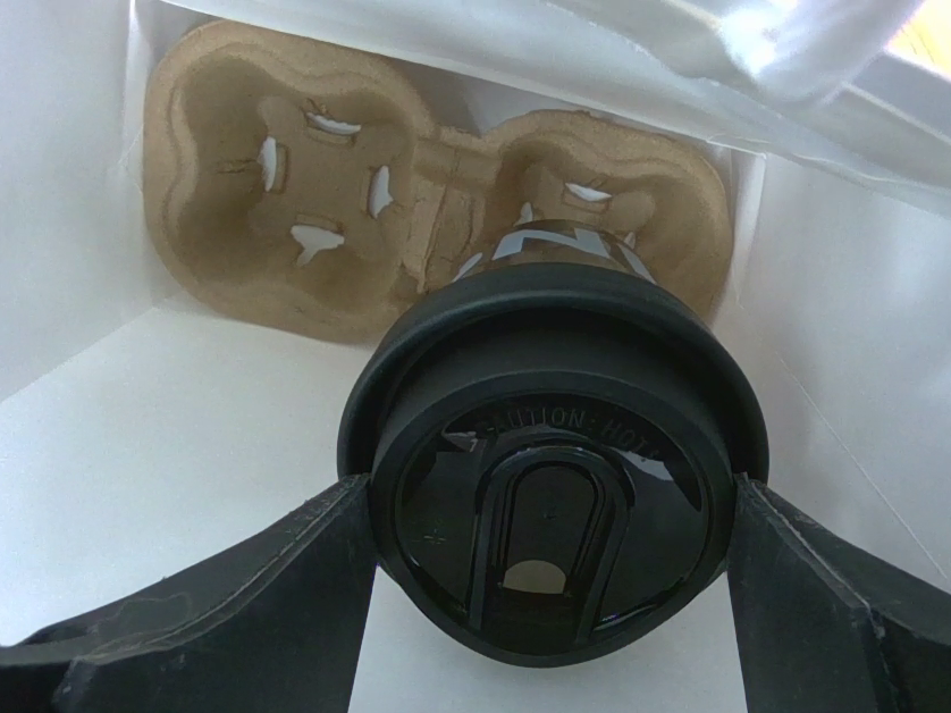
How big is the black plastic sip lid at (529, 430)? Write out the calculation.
Physical size ~ 8.1 cm
Opposite edges: (421, 302), (680, 607)
Size in pixels = sqrt((680 - 421)**2 + (607 - 302)**2) = 400 px
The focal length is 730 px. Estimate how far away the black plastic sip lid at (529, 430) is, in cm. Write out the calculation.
Distance = focal length * physical size / size in pixels = 730 * 8.1 / 400 = 14.8 cm
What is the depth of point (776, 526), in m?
0.11
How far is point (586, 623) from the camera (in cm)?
15.1
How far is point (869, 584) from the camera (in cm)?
8.8
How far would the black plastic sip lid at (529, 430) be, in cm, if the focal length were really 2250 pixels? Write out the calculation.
Distance = focal length * physical size / size in pixels = 2250 * 8.1 / 400 = 45.6 cm
